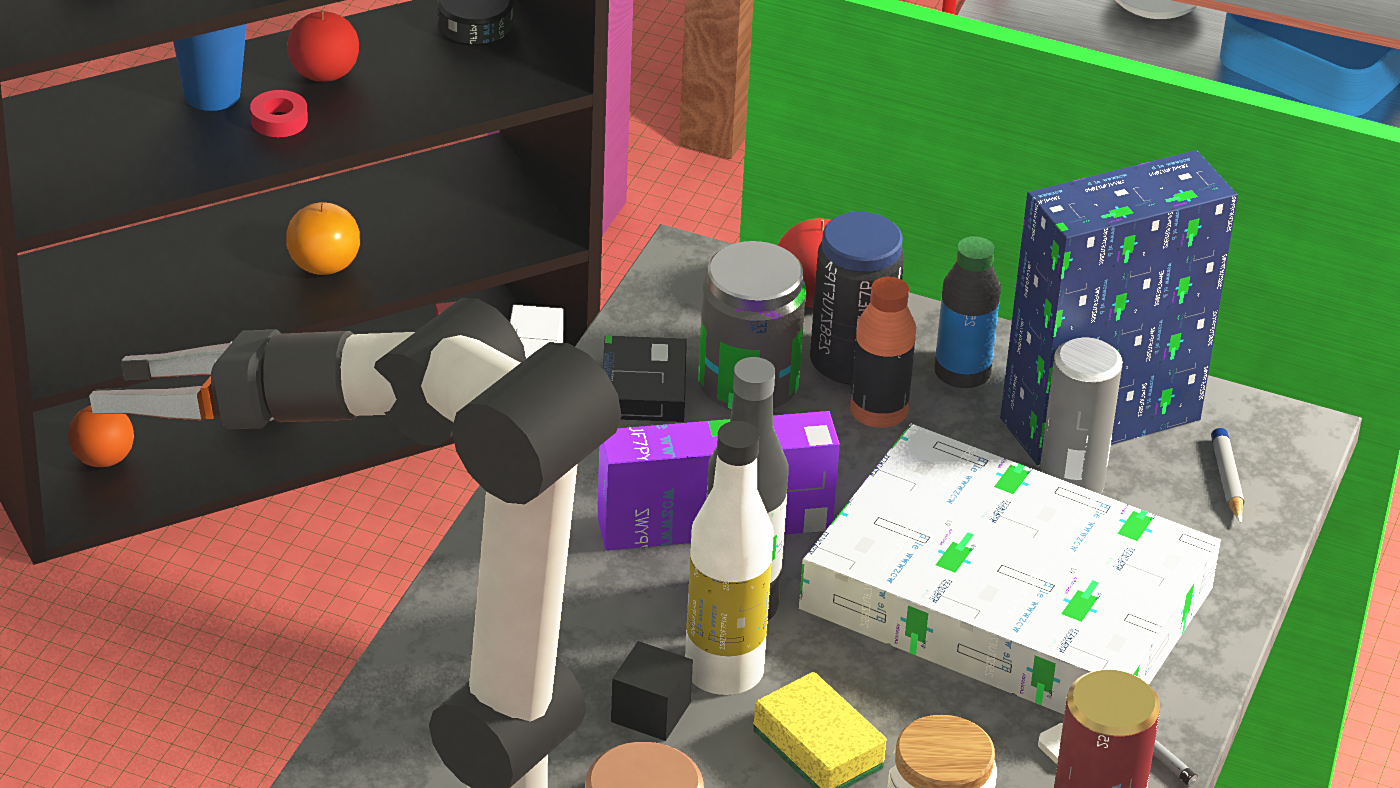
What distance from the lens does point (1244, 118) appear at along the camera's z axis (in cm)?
321.9

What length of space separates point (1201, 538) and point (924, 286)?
669 mm

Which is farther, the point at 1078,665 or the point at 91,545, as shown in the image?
the point at 91,545

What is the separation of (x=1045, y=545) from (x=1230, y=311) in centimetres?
58.1

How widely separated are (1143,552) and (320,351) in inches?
26.64

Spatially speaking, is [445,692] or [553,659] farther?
[445,692]

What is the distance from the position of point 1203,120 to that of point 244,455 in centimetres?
143.2

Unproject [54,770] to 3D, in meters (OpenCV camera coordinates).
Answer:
(-0.675, 0.394, 3.881)

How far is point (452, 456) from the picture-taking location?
4290mm

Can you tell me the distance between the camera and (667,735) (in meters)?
2.74

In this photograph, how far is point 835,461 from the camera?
2.88 meters

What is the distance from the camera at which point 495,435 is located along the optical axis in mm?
2321

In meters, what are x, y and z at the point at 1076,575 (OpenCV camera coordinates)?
(0.286, 0.138, 2.819)

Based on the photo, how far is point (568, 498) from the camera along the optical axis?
2381mm

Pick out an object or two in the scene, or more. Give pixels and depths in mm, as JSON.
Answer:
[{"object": "bottle", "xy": [883, 356], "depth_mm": 2977}]

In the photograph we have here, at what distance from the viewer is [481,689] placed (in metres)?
2.49

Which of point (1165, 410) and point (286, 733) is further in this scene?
point (286, 733)

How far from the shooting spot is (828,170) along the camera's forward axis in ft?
11.25
